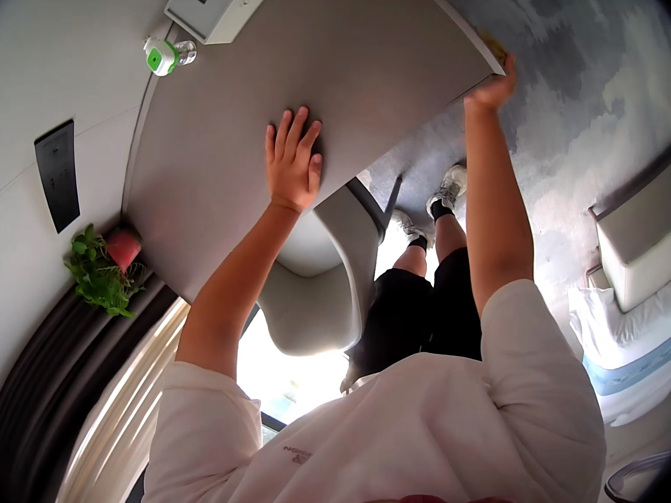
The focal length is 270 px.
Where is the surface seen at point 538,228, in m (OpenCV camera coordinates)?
(1.044, -0.099, 1.084)

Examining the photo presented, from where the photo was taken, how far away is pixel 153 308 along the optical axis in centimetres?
93.4

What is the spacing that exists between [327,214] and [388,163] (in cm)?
63.8

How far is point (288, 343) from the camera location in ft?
3.10

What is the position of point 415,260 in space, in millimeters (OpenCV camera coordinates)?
(315, 36, 1028)

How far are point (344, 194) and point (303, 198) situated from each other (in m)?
0.30

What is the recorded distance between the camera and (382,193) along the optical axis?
121.6cm

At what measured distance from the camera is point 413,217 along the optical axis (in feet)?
4.20

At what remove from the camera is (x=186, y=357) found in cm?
28.7

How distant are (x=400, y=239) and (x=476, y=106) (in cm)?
93.0

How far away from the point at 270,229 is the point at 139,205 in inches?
24.30

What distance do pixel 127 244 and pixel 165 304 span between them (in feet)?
1.25

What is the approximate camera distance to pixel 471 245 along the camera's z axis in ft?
1.11

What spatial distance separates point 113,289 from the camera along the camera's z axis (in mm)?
621

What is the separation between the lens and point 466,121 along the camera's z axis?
0.34 m

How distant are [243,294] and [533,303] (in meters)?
0.36

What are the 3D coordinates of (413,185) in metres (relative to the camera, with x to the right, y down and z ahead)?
(0.356, -0.296, 1.155)

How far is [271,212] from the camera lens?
428 mm
